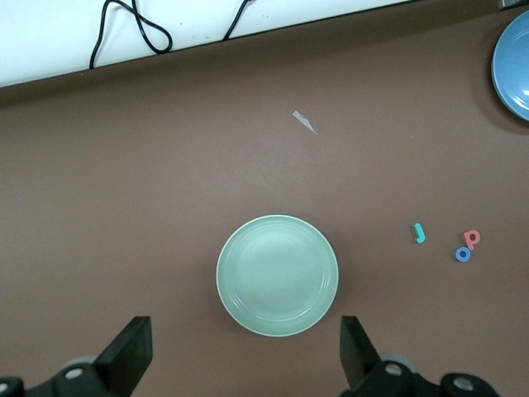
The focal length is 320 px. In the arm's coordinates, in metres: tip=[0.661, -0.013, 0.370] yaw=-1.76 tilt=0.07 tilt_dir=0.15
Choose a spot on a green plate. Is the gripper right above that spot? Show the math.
Green plate: pixel (278, 265)
Going straight down, the gripper lands at: (266, 233)
Offset right in the picture ≈ 0.019 m
Offset up in the picture ≈ -0.054 m
Picture right, in the arm's axes = (cos(yaw), sin(yaw)) = (cos(-1.76), sin(-1.76)) = (-0.188, -0.982)
Picture up, in the arm's axes = (-sin(yaw), cos(yaw)) = (0.982, -0.188)
Move = offset right × picture right + offset up × picture up = 0.019 × (-0.188, -0.982) + (-0.054) × (0.982, -0.188) = (-0.057, -0.009) m
Goal = tip + move = (0.661, -0.013) + (-0.057, -0.009) = (0.604, -0.022) m
Length of the move = √((-0.057)² + (-0.009)²) = 0.058 m
Lined up (within 0.02 m)? 0.058 ≥ 0.02, so no
